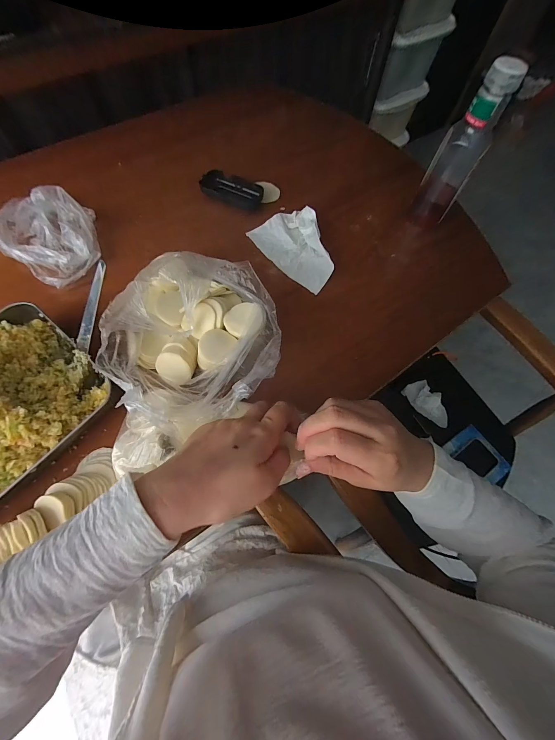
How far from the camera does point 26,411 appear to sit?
0.999 ft

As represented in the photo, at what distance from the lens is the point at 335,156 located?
573 mm

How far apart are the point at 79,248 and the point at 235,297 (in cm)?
25.9

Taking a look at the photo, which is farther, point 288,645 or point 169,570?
point 169,570

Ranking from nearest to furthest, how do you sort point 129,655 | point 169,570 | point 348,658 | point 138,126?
point 348,658
point 129,655
point 169,570
point 138,126

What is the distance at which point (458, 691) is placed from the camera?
18.9cm

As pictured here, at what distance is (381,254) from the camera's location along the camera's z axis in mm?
485

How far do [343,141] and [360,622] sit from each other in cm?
77.7

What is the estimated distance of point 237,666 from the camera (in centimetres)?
23.2

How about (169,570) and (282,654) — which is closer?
(282,654)

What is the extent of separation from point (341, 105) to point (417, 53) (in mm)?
333

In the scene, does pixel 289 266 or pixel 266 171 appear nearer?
pixel 289 266

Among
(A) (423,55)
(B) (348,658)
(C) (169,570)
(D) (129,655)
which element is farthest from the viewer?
(A) (423,55)

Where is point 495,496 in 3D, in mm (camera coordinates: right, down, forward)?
(230, 134, 303)

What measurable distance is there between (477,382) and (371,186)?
4.241 ft

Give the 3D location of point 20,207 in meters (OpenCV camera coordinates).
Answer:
(-0.394, -0.249, 0.441)

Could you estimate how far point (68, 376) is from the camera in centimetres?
35.9

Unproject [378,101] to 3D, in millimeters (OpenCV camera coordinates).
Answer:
(406, -1074, 1151)

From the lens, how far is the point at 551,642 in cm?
20.2

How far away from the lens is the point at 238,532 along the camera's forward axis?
1.704 ft

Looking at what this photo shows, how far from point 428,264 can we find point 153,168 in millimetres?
529

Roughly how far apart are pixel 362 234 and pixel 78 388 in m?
0.495

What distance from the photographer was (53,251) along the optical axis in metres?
0.413
